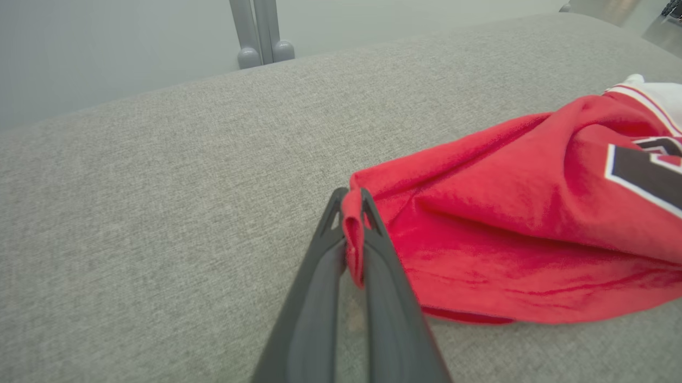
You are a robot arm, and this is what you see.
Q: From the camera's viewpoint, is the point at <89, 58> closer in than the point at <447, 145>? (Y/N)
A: N
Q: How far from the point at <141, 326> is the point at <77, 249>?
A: I get 5.2 cm.
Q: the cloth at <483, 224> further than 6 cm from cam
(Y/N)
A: Y
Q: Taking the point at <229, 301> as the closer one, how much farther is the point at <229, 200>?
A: Roughly 2.7 cm.
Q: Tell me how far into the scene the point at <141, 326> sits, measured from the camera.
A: Estimated at 10.2 cm.
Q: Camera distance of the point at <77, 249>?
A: The camera is 11.7 cm from the point at <77, 249>.
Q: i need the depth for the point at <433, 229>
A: I'd estimate 12.9 cm.
